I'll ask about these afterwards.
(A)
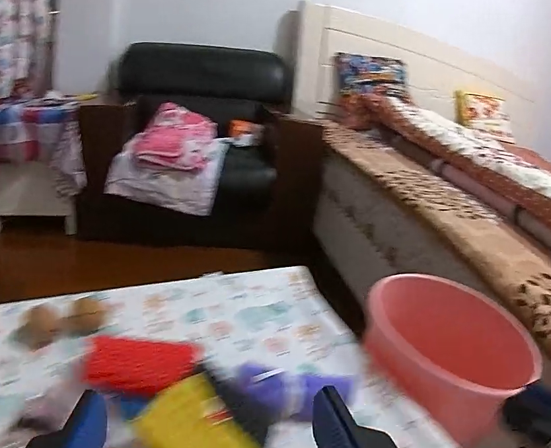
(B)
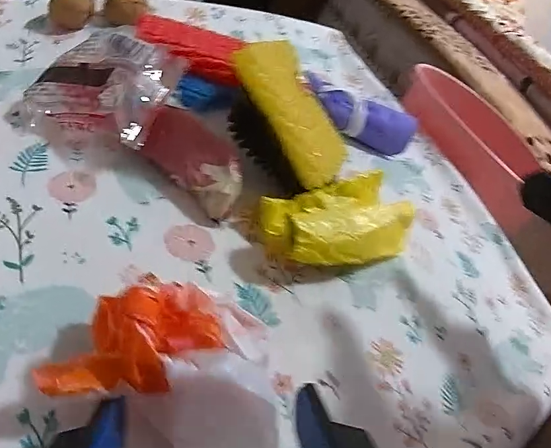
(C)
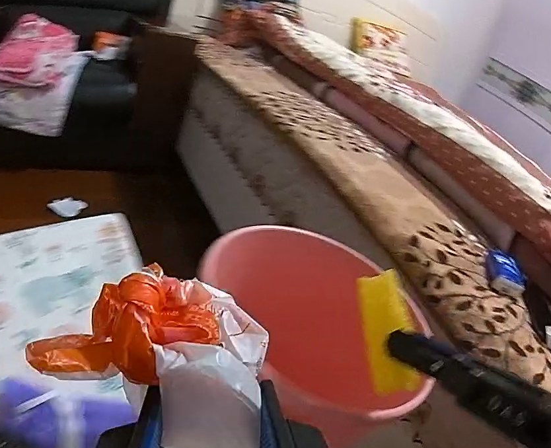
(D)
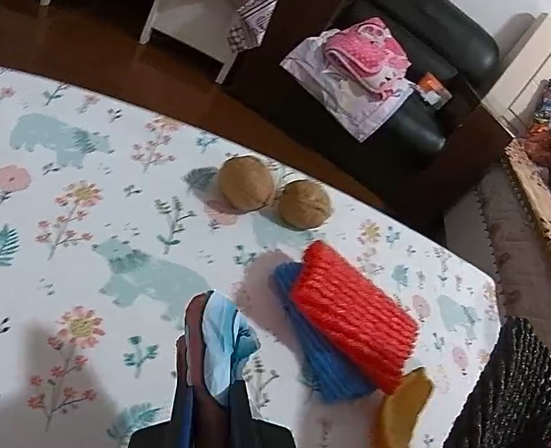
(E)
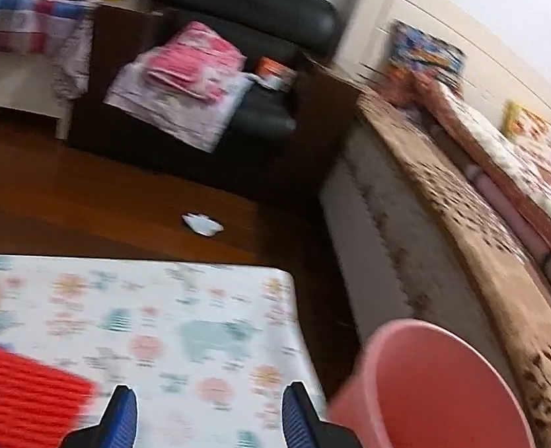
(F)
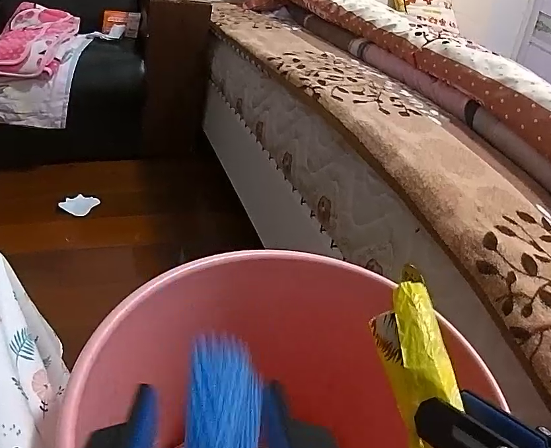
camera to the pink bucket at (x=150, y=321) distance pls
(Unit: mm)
190 mm

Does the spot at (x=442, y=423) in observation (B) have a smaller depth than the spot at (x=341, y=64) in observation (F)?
Yes

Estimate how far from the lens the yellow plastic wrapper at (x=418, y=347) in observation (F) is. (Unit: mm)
169 mm

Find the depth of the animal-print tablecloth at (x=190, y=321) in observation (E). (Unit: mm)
307 mm

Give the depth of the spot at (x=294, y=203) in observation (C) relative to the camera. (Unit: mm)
864 mm

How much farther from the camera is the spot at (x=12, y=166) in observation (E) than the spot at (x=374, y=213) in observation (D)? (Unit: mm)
805 mm

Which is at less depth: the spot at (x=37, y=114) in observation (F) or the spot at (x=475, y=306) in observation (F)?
The spot at (x=475, y=306) in observation (F)

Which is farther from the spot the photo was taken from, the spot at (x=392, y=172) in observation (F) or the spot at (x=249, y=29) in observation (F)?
The spot at (x=249, y=29) in observation (F)

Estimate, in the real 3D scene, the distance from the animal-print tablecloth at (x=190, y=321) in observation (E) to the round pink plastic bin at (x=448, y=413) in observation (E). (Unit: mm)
312 mm

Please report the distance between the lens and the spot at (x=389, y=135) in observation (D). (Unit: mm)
1362 mm

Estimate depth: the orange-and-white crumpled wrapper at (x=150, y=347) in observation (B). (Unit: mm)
101 mm

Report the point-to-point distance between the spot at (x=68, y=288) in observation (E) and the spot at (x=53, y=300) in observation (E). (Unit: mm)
16 mm

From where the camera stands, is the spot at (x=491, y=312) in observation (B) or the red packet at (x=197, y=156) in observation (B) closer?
The red packet at (x=197, y=156) in observation (B)

